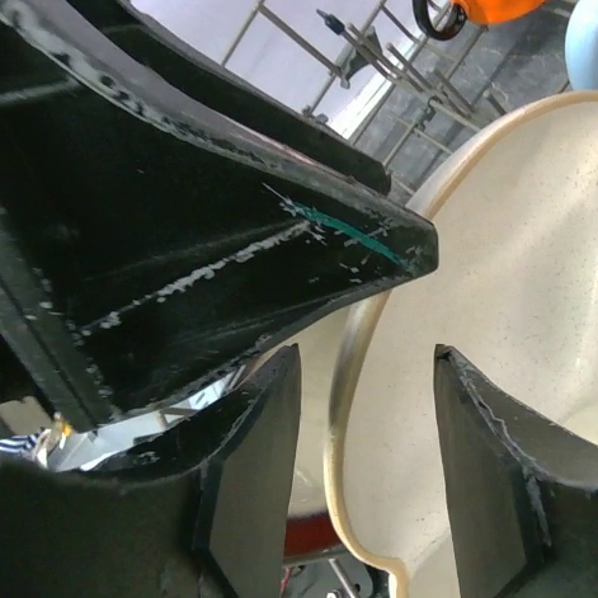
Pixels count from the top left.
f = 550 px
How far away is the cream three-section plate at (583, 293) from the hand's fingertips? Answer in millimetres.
~101 mm
